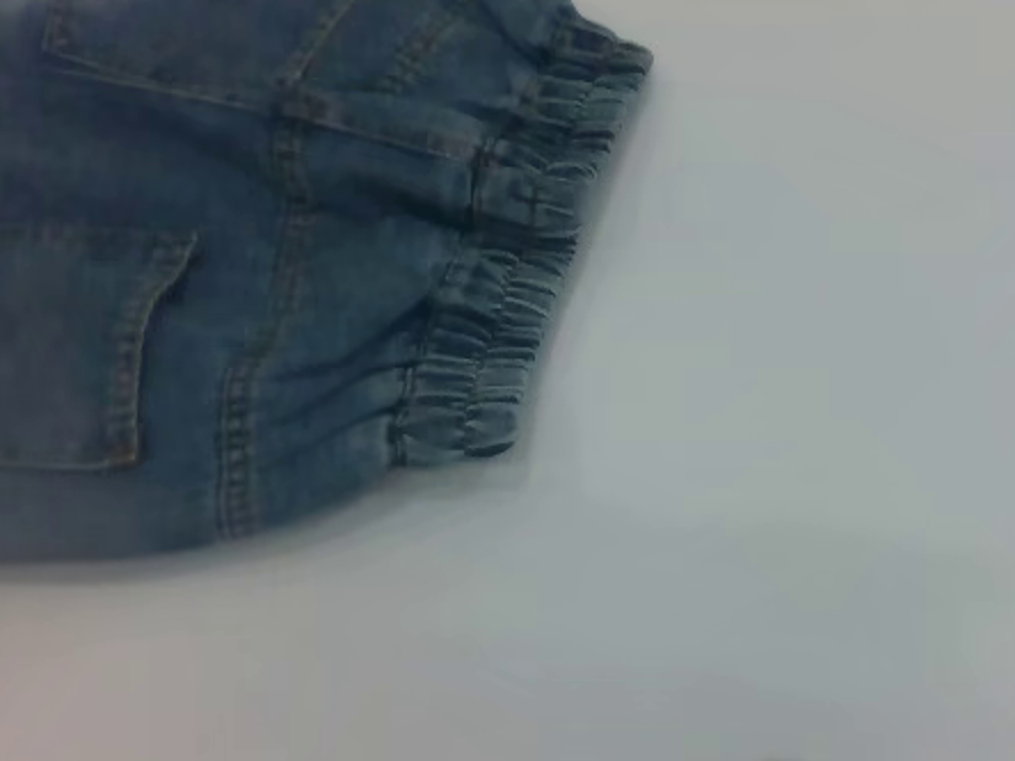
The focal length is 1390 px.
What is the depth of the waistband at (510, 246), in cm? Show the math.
Actual span ≈ 3.8 cm
Endpoints: (469, 231), (565, 267)
Span in pixels = √((565 - 469)² + (267 - 231)²) = 103 px
Depth = focal length · actual span / span in pixels = 1390 · 3.8 / 103 = 51.3 cm
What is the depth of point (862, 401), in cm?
51.2
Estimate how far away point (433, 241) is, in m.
0.51
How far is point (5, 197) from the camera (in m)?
0.52
